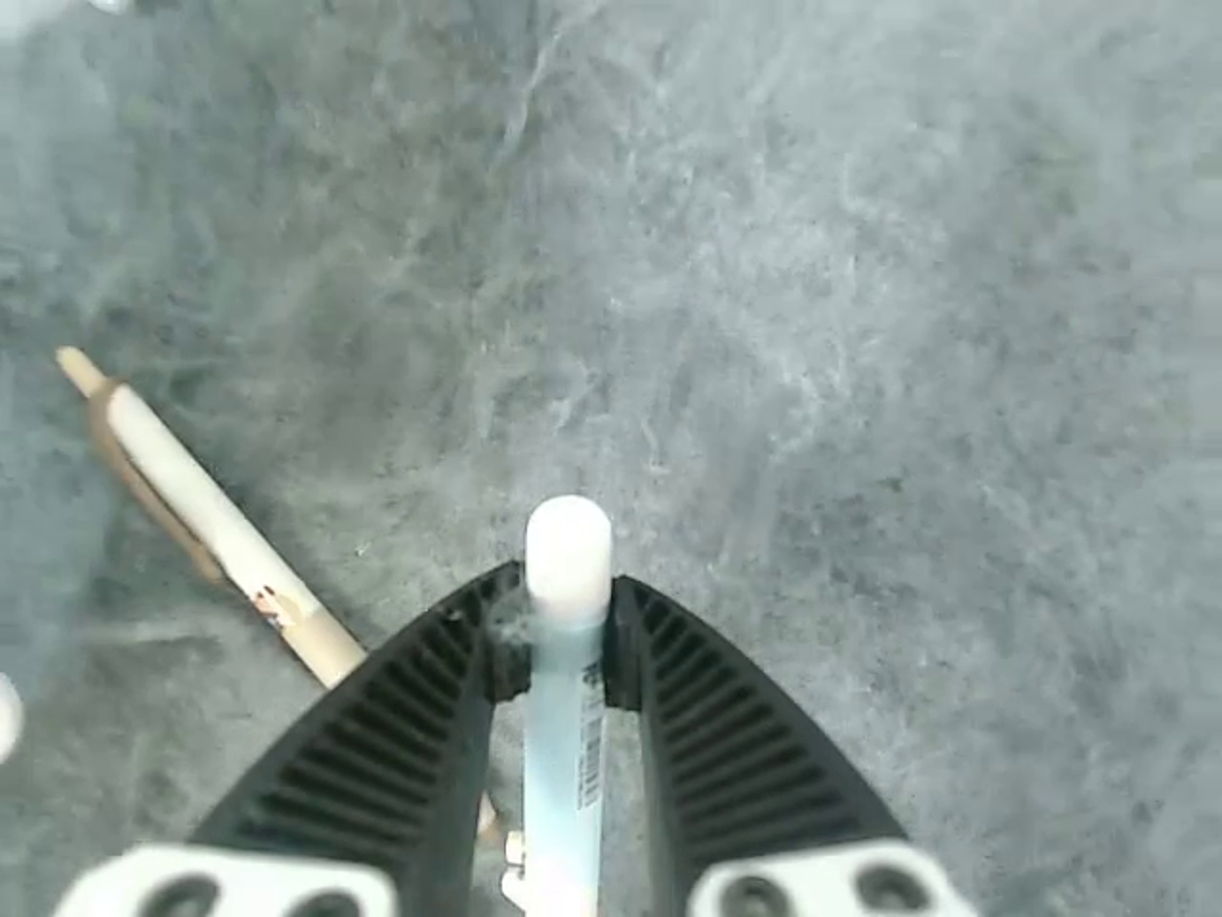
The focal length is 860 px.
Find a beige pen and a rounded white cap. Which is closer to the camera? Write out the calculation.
Beige pen: at (172, 486), depth ≈ 19.3 cm
Rounded white cap: at (569, 526), depth ≈ 12.0 cm
Depths: 12.0 < 19.3
Answer: rounded white cap
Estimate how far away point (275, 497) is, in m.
0.20
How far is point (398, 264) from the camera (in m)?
0.20
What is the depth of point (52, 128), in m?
0.20
